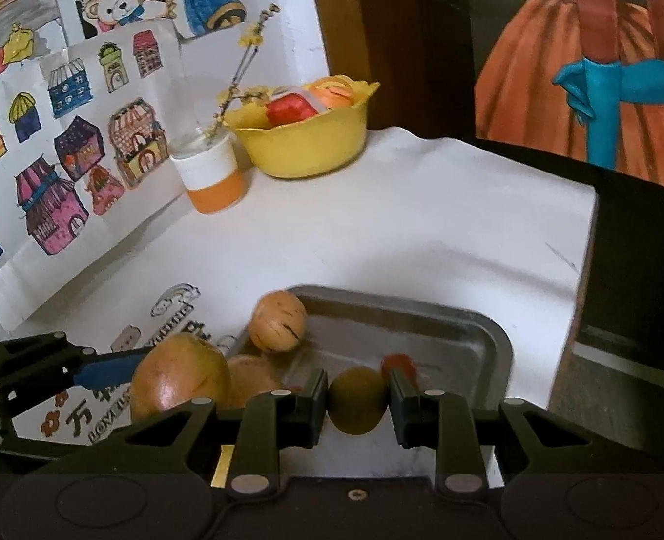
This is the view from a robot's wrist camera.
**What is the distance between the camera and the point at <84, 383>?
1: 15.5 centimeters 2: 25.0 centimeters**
1

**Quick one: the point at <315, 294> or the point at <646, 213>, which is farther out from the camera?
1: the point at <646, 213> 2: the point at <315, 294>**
1

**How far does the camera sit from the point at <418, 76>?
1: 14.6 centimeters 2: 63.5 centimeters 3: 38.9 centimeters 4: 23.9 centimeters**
2

